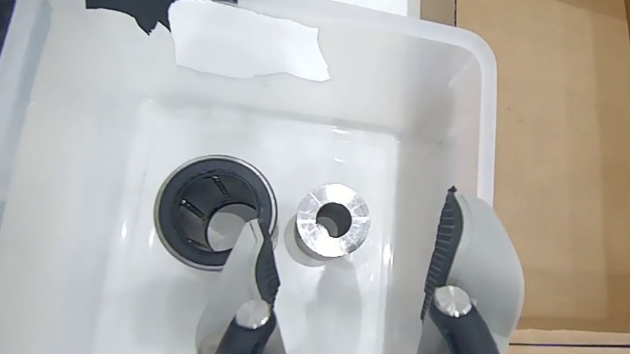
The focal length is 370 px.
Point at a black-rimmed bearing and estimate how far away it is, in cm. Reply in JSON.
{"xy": [204, 203], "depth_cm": 19.0}
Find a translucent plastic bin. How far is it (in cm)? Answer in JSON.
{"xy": [69, 315], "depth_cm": 19.2}
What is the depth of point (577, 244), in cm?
27.3
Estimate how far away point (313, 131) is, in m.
0.24
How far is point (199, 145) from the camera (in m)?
0.23
